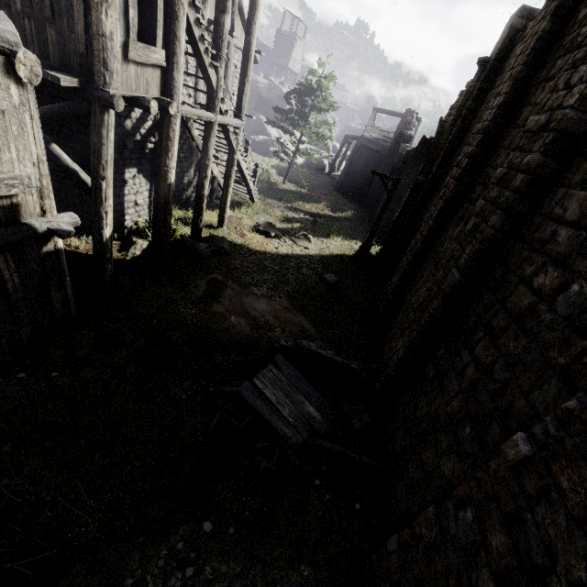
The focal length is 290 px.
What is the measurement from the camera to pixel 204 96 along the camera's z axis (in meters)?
12.9

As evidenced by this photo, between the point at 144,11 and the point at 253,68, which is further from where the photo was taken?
the point at 253,68

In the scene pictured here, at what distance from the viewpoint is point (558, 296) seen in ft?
12.4

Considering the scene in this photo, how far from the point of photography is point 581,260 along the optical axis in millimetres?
3646

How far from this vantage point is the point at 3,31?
13.1 feet

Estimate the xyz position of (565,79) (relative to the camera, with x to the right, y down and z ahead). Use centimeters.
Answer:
(468, -369, 505)

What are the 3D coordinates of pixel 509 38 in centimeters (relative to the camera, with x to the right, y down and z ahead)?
(801, -948, 1089)

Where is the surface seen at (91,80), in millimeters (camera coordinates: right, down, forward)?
(-4153, -4379, 6027)

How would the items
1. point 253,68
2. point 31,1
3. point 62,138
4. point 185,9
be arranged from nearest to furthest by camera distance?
point 31,1, point 185,9, point 62,138, point 253,68

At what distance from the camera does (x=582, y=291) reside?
11.3 ft

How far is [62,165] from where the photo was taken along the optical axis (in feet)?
23.3

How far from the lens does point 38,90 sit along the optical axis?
8.62 metres

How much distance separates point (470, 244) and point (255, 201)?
13900 millimetres

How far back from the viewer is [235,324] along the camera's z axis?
9133 millimetres

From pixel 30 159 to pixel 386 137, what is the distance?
2973cm

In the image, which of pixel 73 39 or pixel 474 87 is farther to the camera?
pixel 474 87

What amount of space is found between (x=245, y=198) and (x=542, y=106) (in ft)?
51.1

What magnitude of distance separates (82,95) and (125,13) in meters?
1.88

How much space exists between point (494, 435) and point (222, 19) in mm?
12155

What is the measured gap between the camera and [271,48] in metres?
48.1

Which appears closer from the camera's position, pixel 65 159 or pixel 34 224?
pixel 34 224

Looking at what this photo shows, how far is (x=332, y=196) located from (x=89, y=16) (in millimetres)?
23537

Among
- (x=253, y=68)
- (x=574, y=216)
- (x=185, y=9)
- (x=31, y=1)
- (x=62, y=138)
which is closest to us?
(x=574, y=216)
